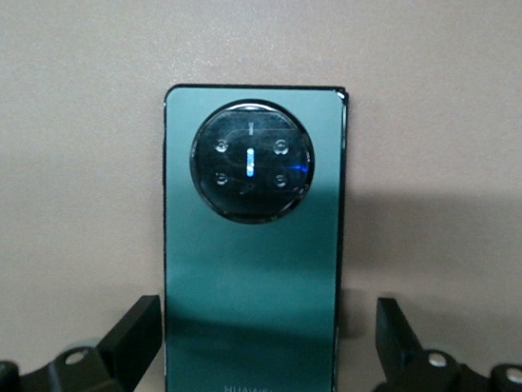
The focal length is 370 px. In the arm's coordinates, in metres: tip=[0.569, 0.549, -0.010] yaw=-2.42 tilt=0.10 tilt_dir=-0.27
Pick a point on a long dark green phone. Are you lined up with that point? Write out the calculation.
Long dark green phone: at (252, 256)
Spot straight below the gripper: (272, 306)
Error right in the picture ≈ -0.005 m
Error up in the picture ≈ 0.028 m
Picture right, in the arm's axes = (cos(yaw), sin(yaw)) = (cos(-2.42), sin(-2.42)) = (-0.751, -0.661)
Picture up, in the arm's axes = (-sin(yaw), cos(yaw)) = (0.661, -0.751)
Move = error right × picture right + error up × picture up = -0.005 × (-0.751, -0.661) + 0.028 × (0.661, -0.751) = (0.022, -0.018) m
New position = tip + move = (0.569, 0.549) + (0.022, -0.018) = (0.591, 0.531) m
Distance to move = √(0.022² + (-0.018)²) = 0.028 m
Lined up (within 0.02 m)? 0.028 ≥ 0.02, so no
